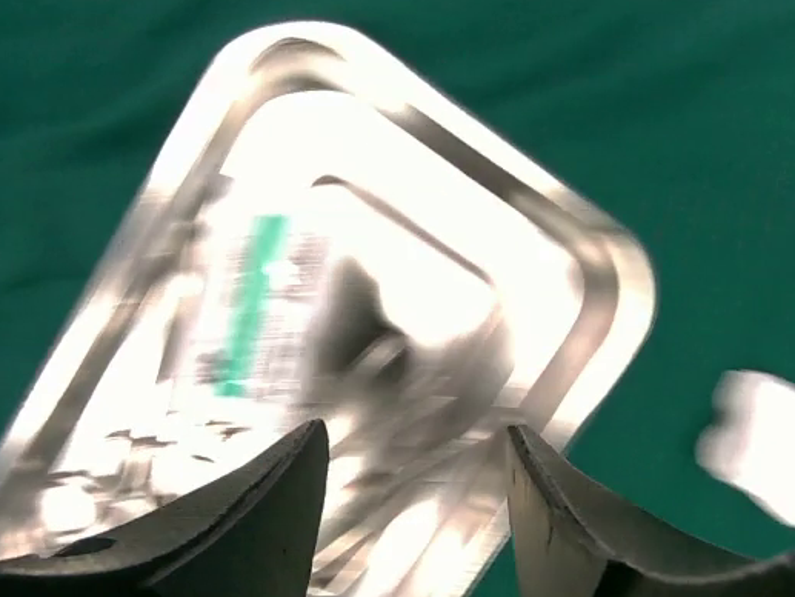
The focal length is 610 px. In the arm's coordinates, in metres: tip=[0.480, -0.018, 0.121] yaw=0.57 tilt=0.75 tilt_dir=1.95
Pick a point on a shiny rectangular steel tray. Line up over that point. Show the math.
Shiny rectangular steel tray: at (337, 251)
Where the gripper would land: (388, 370)
Offset right in the picture ~ -0.020 m
Offset up in the picture ~ 0.047 m
Picture right, in the arm's axes = (cos(yaw), sin(yaw)) = (cos(0.57), sin(0.57)) = (0.842, 0.540)
Picture up, in the arm's axes = (-sin(yaw), cos(yaw)) = (-0.540, 0.842)
Move = offset right * picture right + offset up * picture up = -0.020 * (0.842, 0.540) + 0.047 * (-0.540, 0.842) = (-0.042, 0.029) m
New position = tip + move = (0.480, -0.018) + (-0.042, 0.029) = (0.438, 0.011) m
Distance to move = sqrt((-0.042)**2 + 0.029**2) = 0.051 m
Lined up to begin with (within 0.02 m)? 0.051 >= 0.02, so no
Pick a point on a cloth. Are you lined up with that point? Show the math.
Cloth: at (729, 120)
Where the gripper would land: (388, 370)
Offset right in the picture ~ 0.138 m
Offset up in the picture ~ 0.100 m
Picture right, in the arm's axes = (cos(yaw), sin(yaw)) = (cos(0.57), sin(0.57)) = (0.842, 0.540)
Picture up, in the arm's axes = (-sin(yaw), cos(yaw)) = (-0.540, 0.842)
Move = offset right * picture right + offset up * picture up = 0.138 * (0.842, 0.540) + 0.100 * (-0.540, 0.842) = (0.062, 0.159) m
New position = tip + move = (0.480, -0.018) + (0.062, 0.159) = (0.542, 0.141) m
Distance to move = sqrt(0.062**2 + 0.159**2) = 0.171 m
Lined up (within 0.02 m)? 0.171 >= 0.02, so no
